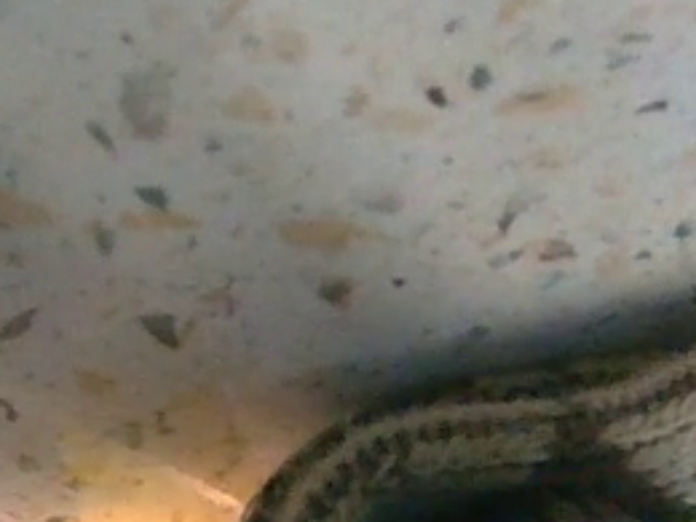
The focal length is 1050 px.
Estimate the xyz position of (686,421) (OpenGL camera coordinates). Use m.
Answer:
(0.023, -0.011, -0.070)

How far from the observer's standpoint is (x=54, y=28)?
47mm

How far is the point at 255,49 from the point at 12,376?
29 mm

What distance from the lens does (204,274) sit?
6.2 cm

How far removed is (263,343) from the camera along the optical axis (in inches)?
2.70

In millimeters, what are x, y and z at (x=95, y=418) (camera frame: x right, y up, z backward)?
(-17, -11, -72)

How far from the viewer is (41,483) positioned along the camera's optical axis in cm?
7.8

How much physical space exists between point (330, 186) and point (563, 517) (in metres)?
0.032

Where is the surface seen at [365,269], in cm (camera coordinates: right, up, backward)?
(0.1, 0.0, -6.4)

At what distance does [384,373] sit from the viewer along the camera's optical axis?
0.073 m

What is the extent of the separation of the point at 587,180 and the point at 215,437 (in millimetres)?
33

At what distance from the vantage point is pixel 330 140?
0.055 m

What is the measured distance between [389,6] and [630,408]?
3.3 cm

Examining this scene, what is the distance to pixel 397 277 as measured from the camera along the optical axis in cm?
6.5

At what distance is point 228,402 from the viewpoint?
0.241 feet

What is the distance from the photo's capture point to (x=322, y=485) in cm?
7.0

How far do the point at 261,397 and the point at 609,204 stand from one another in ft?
0.091
